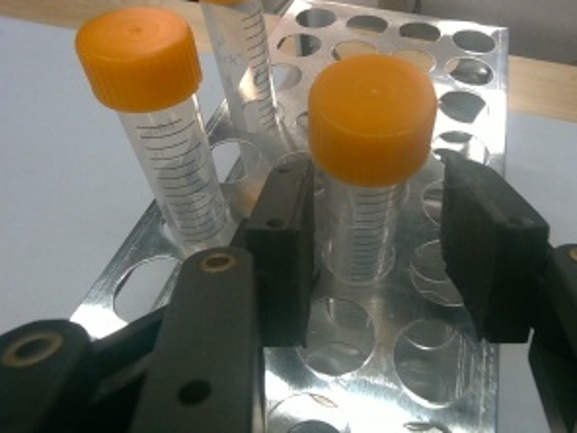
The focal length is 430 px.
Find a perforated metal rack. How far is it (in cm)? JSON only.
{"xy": [392, 371], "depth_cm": 9.4}
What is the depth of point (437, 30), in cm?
18.7
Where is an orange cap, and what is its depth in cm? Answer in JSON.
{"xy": [373, 102], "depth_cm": 6.6}
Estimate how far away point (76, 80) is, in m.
0.276
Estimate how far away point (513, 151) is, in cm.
25.0
